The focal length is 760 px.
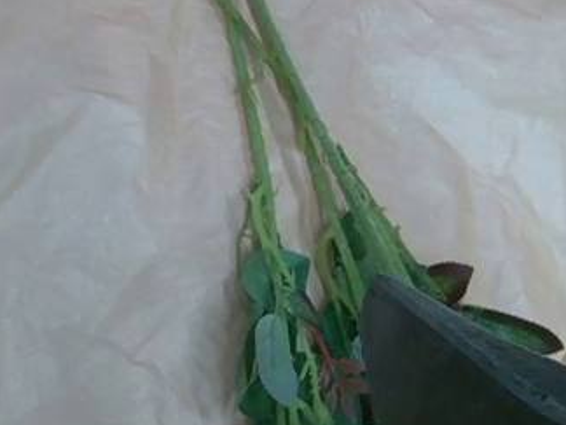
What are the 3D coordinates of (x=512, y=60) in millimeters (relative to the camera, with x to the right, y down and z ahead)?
(120, -81, 428)

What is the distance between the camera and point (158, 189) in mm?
346

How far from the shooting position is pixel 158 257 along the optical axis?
13.37 inches

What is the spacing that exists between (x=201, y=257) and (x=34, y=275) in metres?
0.077

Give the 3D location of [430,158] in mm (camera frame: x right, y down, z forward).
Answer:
(73, -28, 406)

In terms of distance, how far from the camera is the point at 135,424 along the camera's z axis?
32.0 cm

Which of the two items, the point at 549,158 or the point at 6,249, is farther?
the point at 549,158

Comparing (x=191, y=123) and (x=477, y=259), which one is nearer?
(x=191, y=123)

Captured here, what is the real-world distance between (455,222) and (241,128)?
12.1 cm

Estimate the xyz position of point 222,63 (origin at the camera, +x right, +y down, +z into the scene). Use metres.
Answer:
(-0.031, -0.074, 0.374)

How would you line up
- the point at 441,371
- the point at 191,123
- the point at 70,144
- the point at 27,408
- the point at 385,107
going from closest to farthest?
the point at 441,371 < the point at 27,408 < the point at 70,144 < the point at 191,123 < the point at 385,107

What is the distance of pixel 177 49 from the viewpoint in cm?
36.5

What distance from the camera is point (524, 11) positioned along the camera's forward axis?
1.437 feet

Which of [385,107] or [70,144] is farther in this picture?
[385,107]

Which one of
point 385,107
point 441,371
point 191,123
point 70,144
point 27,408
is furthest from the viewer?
point 385,107

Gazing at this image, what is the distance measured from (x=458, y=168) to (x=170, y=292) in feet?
0.551

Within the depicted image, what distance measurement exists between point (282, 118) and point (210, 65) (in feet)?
0.143

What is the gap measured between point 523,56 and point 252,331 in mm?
223

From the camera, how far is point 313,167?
0.372 metres

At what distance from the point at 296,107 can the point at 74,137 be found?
11.2cm

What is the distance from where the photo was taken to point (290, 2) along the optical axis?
39.6cm

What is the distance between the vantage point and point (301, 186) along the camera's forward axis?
1.221 ft

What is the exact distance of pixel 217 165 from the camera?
360 millimetres
